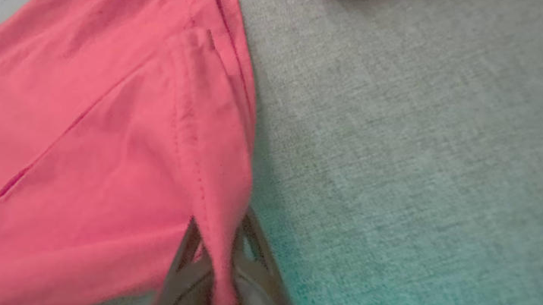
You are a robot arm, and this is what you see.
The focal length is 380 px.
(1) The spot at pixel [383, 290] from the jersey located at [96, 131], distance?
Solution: Around 11.2 cm.
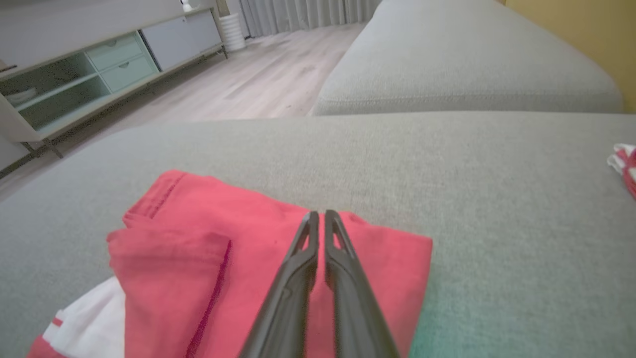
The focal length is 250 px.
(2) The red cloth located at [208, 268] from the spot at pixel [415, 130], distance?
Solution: Around 24.7 cm.
